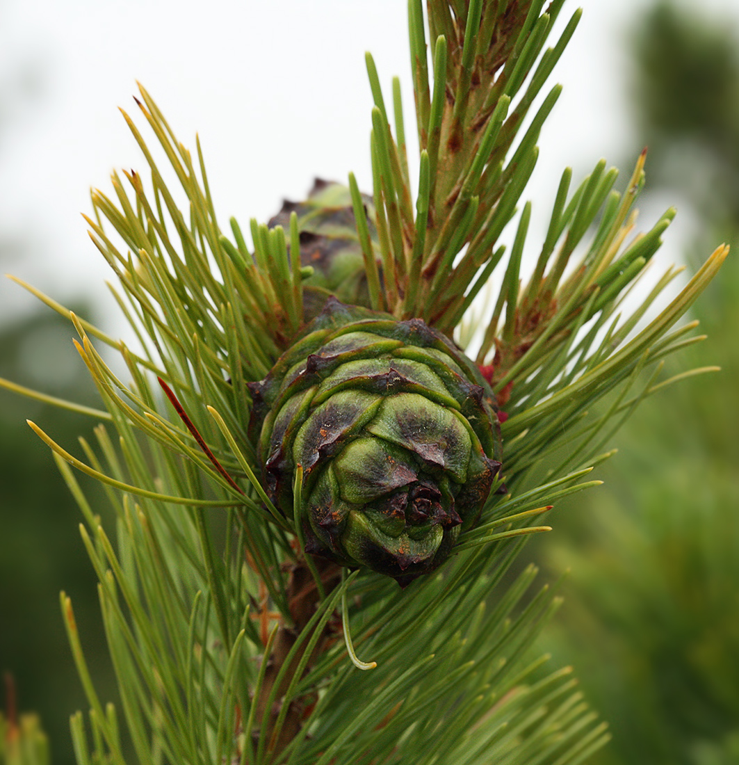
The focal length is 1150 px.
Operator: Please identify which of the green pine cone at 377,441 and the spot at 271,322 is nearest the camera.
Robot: The green pine cone at 377,441.
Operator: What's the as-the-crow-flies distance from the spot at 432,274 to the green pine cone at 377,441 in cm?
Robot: 4.2 cm.
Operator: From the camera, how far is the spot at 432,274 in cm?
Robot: 19.1 cm.
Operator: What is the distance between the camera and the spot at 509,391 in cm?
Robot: 19.8 cm.
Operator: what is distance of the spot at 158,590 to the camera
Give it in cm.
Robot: 20.3 cm.
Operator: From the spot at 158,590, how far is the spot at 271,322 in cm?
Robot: 5.2 cm.
